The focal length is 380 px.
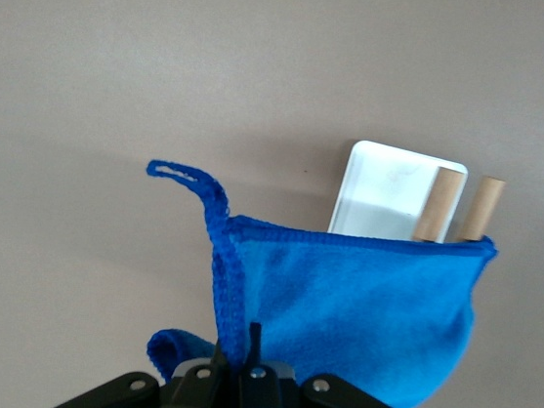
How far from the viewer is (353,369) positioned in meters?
0.20

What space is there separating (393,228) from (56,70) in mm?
350

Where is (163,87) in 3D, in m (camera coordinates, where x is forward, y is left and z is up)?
(0.350, 0.100, 0.108)

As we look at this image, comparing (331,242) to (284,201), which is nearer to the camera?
(331,242)

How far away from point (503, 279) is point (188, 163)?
331mm

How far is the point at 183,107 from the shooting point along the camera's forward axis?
1.159 feet

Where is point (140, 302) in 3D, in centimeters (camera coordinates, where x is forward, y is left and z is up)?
(39.4, 14.0, -10.4)

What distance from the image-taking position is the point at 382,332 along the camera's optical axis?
0.721 feet

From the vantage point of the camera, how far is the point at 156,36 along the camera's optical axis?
342mm

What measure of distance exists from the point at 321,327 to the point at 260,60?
246 millimetres

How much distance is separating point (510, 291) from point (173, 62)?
39.5 cm

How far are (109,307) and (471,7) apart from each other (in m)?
0.45

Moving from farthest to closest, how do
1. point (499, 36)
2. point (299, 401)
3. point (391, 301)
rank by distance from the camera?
point (499, 36), point (391, 301), point (299, 401)

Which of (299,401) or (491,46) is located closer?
(299,401)

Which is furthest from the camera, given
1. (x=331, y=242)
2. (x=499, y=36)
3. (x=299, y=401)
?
(x=499, y=36)

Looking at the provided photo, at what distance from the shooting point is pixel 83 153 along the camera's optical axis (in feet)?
1.20

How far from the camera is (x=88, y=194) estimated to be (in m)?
0.37

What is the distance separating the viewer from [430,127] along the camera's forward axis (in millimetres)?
350

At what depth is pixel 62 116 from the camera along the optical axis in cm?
35.8

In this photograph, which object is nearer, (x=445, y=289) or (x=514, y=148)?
(x=445, y=289)

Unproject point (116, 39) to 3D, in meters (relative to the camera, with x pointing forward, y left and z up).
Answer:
(0.343, 0.141, 0.149)

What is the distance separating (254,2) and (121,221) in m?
0.24

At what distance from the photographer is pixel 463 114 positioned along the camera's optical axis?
0.35 metres
